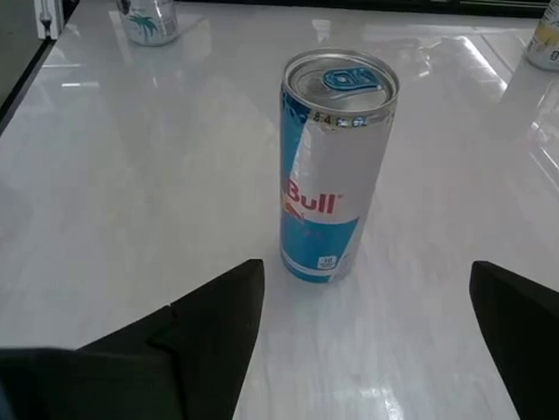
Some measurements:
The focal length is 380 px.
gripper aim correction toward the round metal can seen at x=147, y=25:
Left: 21.0cm, up: 10.2cm
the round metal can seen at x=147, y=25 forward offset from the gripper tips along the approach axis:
34.9cm
